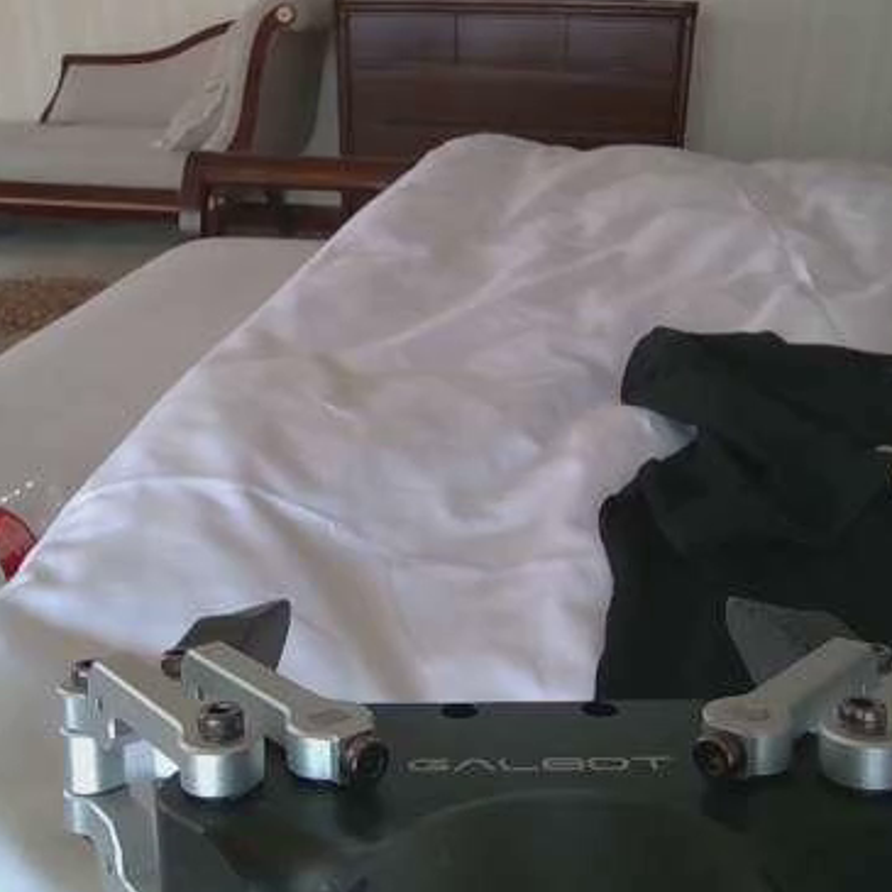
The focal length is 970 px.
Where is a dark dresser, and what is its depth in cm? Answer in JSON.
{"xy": [565, 69], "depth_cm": 309.1}
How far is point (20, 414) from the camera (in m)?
1.043
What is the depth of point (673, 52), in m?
3.040
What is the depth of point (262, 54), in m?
2.938
